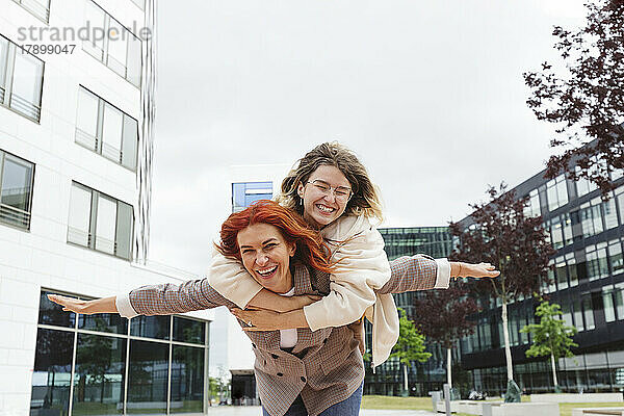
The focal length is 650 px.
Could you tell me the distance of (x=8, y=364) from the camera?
13484mm

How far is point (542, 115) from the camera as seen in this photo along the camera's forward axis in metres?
11.5

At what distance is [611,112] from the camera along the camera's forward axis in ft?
33.7

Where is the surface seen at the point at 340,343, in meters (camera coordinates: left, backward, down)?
(-0.14, -3.13, 0.65)

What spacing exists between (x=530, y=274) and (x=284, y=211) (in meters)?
21.3

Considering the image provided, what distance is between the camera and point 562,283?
42656 millimetres

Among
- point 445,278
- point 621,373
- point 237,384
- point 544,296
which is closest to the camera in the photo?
point 445,278

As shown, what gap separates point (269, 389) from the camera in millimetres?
3148

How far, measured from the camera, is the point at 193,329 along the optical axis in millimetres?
21875

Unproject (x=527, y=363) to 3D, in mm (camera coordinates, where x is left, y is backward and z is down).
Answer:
(-15891, -47750, 11449)

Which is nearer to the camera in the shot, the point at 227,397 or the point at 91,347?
the point at 91,347

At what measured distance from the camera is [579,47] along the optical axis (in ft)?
35.6

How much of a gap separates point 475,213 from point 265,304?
22197mm

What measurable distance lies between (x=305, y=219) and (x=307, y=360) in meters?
0.69

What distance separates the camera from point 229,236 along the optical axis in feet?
9.74

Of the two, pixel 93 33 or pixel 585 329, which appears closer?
pixel 93 33

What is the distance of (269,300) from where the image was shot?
9.55ft

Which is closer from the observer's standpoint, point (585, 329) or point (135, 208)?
point (135, 208)

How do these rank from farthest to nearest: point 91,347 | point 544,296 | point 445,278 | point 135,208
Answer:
point 544,296, point 135,208, point 91,347, point 445,278

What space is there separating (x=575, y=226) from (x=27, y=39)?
119ft

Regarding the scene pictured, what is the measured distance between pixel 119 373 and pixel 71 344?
7.52ft

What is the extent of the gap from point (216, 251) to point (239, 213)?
304 mm

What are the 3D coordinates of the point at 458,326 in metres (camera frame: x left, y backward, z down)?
(-8.08, -35.88, 6.53)
